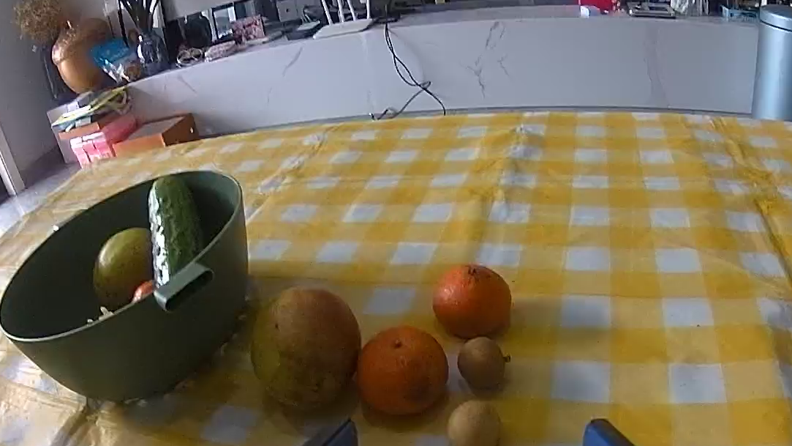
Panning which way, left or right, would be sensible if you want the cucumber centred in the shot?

left

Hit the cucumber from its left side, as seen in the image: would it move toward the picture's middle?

yes

